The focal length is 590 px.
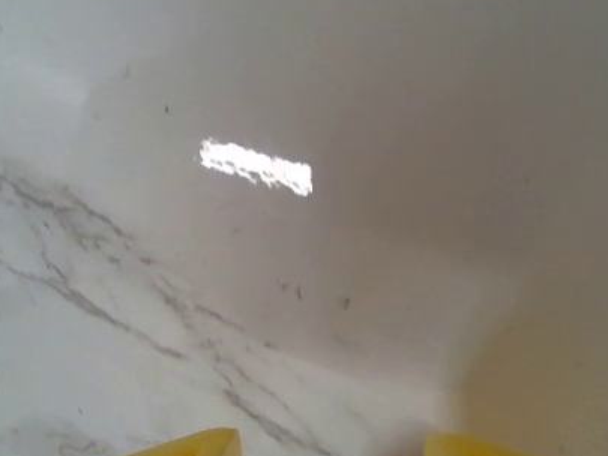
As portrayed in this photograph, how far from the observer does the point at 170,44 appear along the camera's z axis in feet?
0.268

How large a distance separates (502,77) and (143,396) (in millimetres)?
102

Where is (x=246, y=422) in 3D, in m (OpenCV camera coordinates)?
(-0.011, 0.039, 0.119)

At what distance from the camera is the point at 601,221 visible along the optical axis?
6.9 cm

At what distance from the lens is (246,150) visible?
0.280 feet

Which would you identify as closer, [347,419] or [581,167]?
[581,167]

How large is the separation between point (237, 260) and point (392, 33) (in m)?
0.045

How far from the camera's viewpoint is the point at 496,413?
9.0 cm

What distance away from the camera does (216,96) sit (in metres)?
0.083

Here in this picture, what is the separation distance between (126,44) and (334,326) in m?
0.052

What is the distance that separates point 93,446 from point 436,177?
12.2 cm

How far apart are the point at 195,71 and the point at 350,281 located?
0.037m

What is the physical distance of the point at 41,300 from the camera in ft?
0.419

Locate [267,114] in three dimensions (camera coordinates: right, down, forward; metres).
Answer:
(-0.005, -0.015, 0.081)

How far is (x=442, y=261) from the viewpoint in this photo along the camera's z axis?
0.081 metres

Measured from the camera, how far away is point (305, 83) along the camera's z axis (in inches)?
2.99

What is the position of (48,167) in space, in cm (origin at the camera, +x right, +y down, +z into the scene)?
(-4.4, -1.1, 10.5)

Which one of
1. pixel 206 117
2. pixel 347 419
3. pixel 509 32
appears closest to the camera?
pixel 509 32

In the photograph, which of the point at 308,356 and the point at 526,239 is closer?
the point at 526,239

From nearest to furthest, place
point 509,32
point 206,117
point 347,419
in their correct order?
point 509,32
point 206,117
point 347,419

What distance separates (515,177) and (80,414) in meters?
0.122

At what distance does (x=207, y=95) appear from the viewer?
0.273 ft

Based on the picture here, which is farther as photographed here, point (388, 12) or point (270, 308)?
point (270, 308)
